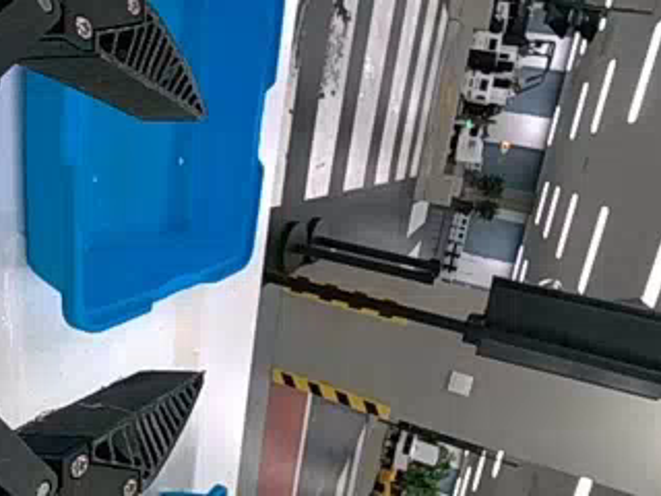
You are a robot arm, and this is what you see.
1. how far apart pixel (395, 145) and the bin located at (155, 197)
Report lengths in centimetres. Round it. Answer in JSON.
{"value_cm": 455}
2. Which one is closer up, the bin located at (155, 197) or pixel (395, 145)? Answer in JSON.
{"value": "bin located at (155, 197)"}
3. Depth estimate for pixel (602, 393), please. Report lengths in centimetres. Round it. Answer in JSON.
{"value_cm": 225}
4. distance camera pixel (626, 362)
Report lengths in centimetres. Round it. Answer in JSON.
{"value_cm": 153}
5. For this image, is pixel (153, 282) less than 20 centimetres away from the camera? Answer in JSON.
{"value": false}
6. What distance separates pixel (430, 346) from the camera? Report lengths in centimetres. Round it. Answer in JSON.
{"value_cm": 255}
